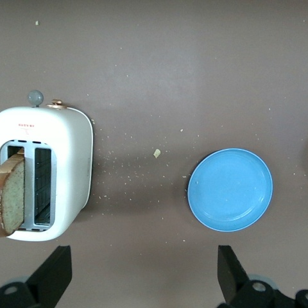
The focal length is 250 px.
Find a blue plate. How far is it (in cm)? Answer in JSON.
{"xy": [230, 189], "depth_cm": 58.2}
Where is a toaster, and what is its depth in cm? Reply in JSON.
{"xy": [40, 170], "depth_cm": 41.2}
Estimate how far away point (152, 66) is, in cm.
52.8
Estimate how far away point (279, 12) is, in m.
0.53
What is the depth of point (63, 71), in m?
0.52
